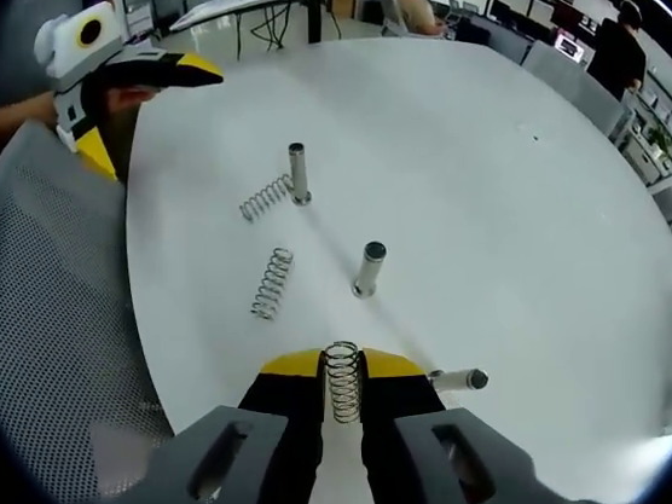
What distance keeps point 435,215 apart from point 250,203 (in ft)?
0.552

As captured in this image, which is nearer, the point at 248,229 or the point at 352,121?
the point at 248,229

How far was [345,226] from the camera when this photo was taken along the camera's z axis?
21.2cm

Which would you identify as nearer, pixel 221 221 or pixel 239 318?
pixel 239 318

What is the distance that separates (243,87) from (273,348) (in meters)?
0.394

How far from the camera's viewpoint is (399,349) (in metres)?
0.164

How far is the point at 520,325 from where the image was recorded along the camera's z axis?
170mm

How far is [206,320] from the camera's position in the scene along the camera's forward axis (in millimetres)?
169

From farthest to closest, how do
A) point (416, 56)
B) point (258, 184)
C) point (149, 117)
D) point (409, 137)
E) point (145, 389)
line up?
1. point (416, 56)
2. point (149, 117)
3. point (409, 137)
4. point (258, 184)
5. point (145, 389)

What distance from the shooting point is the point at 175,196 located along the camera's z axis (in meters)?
0.225

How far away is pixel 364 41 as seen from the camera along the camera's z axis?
48.3 centimetres

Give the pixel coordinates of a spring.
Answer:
(345, 390)

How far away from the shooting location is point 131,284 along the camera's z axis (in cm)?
17.7

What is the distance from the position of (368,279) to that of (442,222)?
0.344 feet

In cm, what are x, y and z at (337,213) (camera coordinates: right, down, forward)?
(0.2, -3.3, 21.8)

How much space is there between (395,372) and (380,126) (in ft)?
0.920

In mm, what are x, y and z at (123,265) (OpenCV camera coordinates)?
(-219, 17, 197)

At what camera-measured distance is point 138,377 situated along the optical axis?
0.144m
